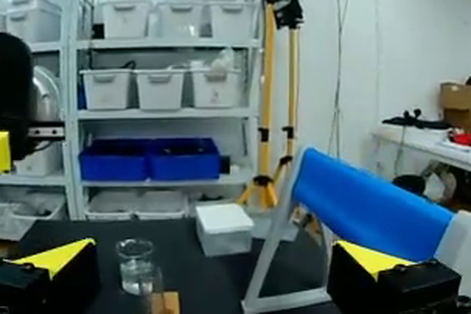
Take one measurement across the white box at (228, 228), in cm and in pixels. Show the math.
Real size ≈ 11.1 cm
Endpoints: (198, 232), (253, 226)
Size in the image = √((253 - 198)² + (232 - 226)²) = 55 px
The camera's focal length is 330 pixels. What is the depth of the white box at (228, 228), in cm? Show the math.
Distance from the camera = focal length × real size / size in the image = 330 × 11.1 / 55 = 66.6 cm
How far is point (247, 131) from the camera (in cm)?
243.9
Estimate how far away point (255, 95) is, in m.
2.373
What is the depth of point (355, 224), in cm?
28.0
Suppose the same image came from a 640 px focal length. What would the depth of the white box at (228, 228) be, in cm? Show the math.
Distance from the camera = focal length × real size / size in the image = 640 × 11.1 / 55 = 129.2 cm
